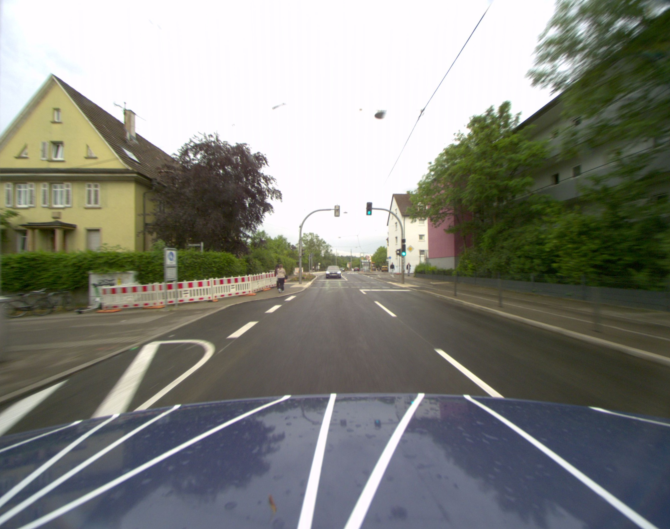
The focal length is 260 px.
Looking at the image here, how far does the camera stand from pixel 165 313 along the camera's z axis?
10.1m

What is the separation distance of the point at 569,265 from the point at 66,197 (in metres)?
28.8

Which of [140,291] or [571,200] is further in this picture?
[571,200]

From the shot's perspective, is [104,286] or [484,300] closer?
[484,300]

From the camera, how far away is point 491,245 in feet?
53.5

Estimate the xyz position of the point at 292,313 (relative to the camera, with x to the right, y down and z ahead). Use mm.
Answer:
(-1492, 1736, 9165)

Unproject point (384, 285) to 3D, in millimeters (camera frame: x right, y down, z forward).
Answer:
(3807, 1596, 19780)

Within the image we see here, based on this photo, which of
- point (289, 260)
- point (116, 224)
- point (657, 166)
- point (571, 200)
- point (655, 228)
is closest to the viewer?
point (655, 228)

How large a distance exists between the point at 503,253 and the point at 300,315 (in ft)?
43.3

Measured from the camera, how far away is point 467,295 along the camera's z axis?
13.4 m

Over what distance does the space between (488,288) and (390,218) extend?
37.7m

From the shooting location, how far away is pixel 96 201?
17130mm

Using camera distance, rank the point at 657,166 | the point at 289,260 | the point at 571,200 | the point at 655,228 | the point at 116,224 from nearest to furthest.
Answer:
the point at 655,228 < the point at 657,166 < the point at 571,200 < the point at 116,224 < the point at 289,260

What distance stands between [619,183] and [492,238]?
5.69 meters

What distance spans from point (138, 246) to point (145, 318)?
10892 mm

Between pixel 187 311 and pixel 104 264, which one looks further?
pixel 104 264

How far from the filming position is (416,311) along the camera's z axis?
8.90m

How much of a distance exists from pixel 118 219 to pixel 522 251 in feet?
80.6

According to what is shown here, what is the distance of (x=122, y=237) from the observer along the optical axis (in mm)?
17196

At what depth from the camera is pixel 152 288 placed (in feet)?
36.0

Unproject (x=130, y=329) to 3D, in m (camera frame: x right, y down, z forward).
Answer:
(-6.18, 1.96, 7.83)

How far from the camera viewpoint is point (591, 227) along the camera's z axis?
999 cm

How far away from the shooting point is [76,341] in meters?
6.83
